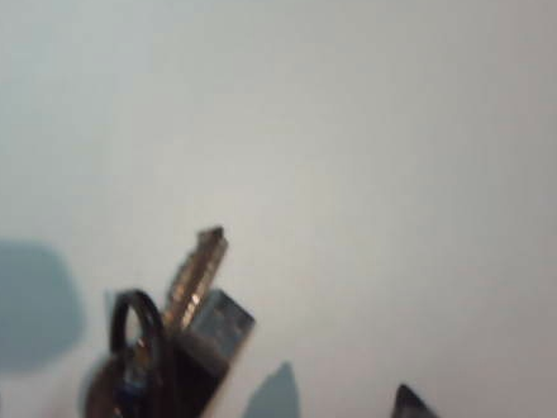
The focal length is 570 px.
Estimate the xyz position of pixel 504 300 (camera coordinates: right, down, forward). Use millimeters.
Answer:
(60, 24, 160)

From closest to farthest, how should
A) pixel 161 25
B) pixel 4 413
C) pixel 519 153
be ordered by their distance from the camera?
pixel 4 413, pixel 161 25, pixel 519 153

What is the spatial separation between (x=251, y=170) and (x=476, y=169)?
64mm

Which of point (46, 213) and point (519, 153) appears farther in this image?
point (519, 153)

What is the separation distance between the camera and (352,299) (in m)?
0.149

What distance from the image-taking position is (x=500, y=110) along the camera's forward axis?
0.554 feet

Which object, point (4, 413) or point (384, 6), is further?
point (384, 6)

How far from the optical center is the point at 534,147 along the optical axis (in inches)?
6.69

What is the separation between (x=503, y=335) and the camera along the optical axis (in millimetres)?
159

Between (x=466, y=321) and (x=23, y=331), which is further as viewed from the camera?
(x=466, y=321)

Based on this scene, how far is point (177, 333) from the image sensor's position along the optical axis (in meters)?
0.132

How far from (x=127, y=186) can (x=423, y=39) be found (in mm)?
94

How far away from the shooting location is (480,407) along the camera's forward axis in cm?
15.4

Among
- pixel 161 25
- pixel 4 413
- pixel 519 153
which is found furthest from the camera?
pixel 519 153

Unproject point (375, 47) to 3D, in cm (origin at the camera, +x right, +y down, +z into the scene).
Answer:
(2.7, -4.5, 16.1)

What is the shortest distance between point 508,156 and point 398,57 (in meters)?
0.042

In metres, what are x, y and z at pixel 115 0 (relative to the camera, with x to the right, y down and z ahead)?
(-0.042, -0.053, 0.143)

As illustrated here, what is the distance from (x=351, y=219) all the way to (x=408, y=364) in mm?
39

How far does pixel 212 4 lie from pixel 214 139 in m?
0.037

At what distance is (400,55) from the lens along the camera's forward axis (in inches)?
6.40

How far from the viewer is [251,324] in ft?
0.460

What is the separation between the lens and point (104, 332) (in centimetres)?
13.2
